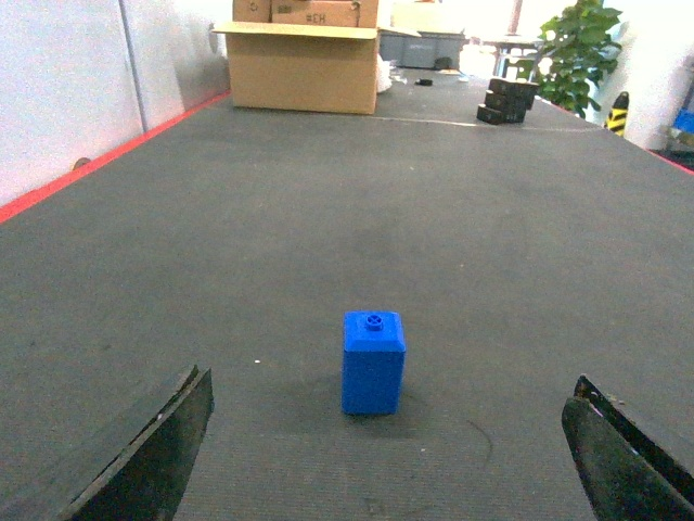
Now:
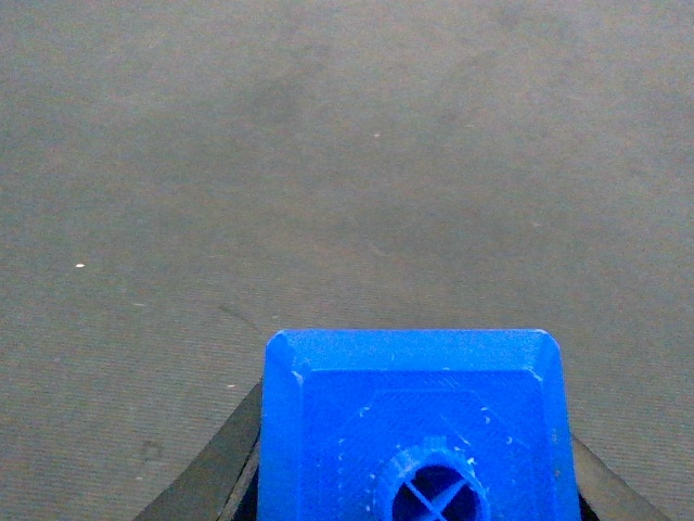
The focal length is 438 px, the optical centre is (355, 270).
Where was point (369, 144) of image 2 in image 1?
[458, 271]
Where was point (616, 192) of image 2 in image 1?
[661, 300]
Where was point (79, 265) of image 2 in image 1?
[256, 361]
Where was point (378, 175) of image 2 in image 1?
[476, 292]
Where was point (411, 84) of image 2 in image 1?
[470, 231]
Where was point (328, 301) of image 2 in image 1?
[477, 381]
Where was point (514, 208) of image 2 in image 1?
[591, 312]
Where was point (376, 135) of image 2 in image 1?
[461, 265]
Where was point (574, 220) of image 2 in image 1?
[640, 319]
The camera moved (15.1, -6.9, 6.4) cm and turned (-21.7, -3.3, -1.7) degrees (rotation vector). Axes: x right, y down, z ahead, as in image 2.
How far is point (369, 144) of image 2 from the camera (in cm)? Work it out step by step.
Same point in image 1: (458, 271)
Lens distortion: small
Without the rotation = (458, 271) rotated by (21.7, 3.3, 1.7) degrees = (497, 99)
Parallax in x = 497 - 369 = 128 px
Pixels from centre = 497 - 355 = 142 px
Depth = (focal length * move right - pixels from centre * move ahead) / parallax = (438 * 15.1 - 142 * 6.4) / 128 = (6613.8 - 908.8) / 128 = 5705 / 128 = 44.6 cm
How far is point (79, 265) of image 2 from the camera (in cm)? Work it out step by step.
Same point in image 1: (256, 361)
Lens distortion: small
Without the rotation = (256, 361) rotated by (21.7, 3.3, 1.7) degrees = (283, 190)
Parallax in x = 283 - 79 = 204 px
Pixels from centre = 283 - 355 = -72 px
Depth = (focal length * move right - pixels from centre * move ahead) / parallax = (438 * 15.1 - (-72) * 6.4) / 204 = (6613.8 - (-460.8)) / 204 = 7074.6 / 204 = 34.7 cm
